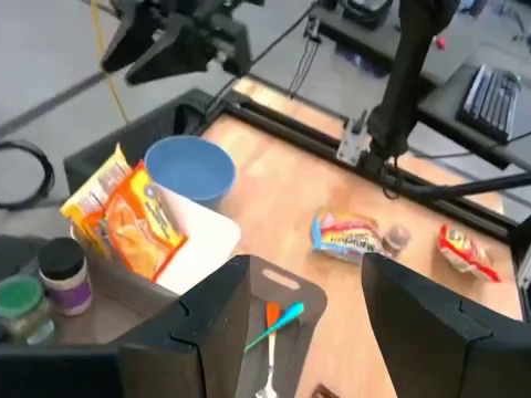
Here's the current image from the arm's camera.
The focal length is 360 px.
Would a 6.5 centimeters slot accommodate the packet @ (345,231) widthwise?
No
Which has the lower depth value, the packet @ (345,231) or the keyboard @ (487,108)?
The packet
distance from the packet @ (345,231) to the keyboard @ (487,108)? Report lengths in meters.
0.687 meters
